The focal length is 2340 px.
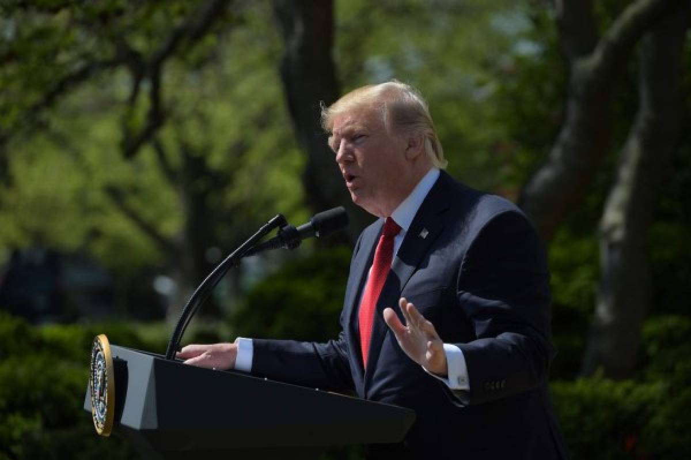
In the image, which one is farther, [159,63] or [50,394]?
[159,63]

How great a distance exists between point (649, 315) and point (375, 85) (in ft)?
43.9

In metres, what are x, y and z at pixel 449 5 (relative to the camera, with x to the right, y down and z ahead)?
(2.47, -5.33, 55.62)

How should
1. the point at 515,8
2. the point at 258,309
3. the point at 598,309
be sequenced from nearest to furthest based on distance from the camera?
the point at 598,309 → the point at 258,309 → the point at 515,8

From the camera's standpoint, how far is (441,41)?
184 feet

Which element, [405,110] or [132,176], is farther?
[132,176]

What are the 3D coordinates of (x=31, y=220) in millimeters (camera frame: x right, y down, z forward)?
(-10218, -309, 76125)

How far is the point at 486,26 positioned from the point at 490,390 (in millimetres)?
49859

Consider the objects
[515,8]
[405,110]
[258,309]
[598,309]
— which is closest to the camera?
[405,110]

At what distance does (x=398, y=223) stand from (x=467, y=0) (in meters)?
48.4

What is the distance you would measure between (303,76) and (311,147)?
0.47 metres

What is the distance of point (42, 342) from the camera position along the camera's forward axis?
20.2m

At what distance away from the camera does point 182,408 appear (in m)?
5.64

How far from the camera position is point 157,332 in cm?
5300

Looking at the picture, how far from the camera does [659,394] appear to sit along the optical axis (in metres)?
13.9

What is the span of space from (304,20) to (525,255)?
362 inches

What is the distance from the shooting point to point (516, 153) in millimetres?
26422

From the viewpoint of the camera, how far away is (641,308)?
56.6 feet

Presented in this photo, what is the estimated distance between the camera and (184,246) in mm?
61969

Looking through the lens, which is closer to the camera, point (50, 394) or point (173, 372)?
point (173, 372)

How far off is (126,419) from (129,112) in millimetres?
13872

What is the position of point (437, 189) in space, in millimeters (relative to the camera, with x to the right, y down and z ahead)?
(272, -118, 6887)

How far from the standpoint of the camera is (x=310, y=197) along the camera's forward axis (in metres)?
19.0
